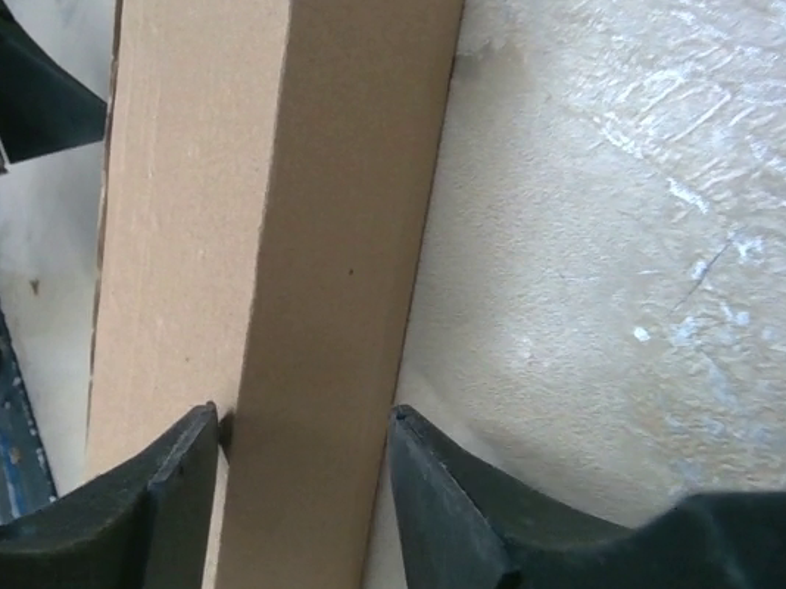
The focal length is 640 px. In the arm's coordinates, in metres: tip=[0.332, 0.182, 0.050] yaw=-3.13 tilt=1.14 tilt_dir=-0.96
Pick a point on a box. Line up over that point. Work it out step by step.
Box: at (289, 22)
Going straight down, the gripper lands at: (339, 397)
Gap right in the image ≈ 0.013 m, after correcting for the viewing angle (in raw pixels, the point is left of the landing spot)
Gap up in the image ≈ 0.081 m
Image right, in the arm's axes = (cos(yaw), sin(yaw)) = (cos(-3.13), sin(-3.13)) = (-1.000, -0.012)
Image up, in the arm's axes = (-sin(yaw), cos(yaw)) = (0.012, -1.000)
Move = gap right × image right + gap up × image up = 0.013 × (-1.000, -0.012) + 0.081 × (0.012, -1.000) = (-0.012, -0.081) m
Target = tip + move = (0.332, 0.182) + (-0.012, -0.081) = (0.320, 0.101) m
Distance to move = √((-0.012)² + (-0.081)²) = 0.082 m
Lined up before the move (within 0.02 m)? 0.082 ≥ 0.02, so no
